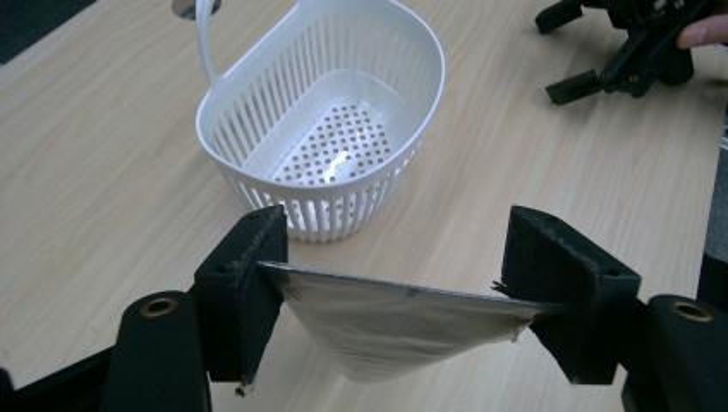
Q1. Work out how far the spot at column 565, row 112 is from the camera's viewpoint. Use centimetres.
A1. 34.9 cm

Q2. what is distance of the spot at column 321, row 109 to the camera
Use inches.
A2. 12.8 in

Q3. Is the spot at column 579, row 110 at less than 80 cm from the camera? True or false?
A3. true

